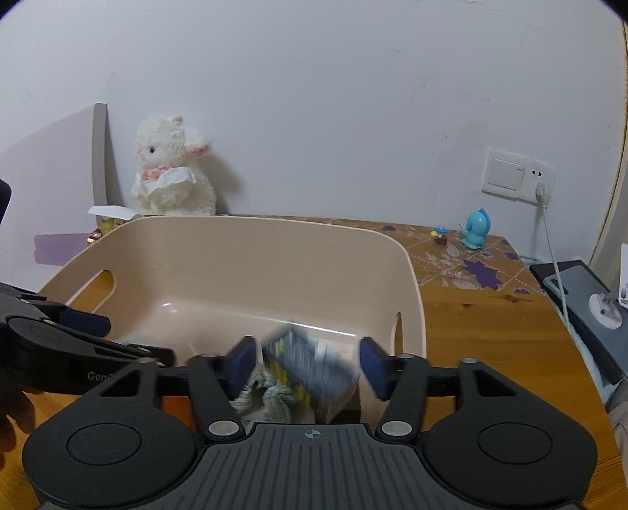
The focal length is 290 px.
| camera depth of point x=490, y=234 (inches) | 20.6 |
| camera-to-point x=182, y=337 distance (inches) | 11.7 |
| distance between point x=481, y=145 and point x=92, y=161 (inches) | 30.7 |
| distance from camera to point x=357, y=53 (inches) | 14.9 |
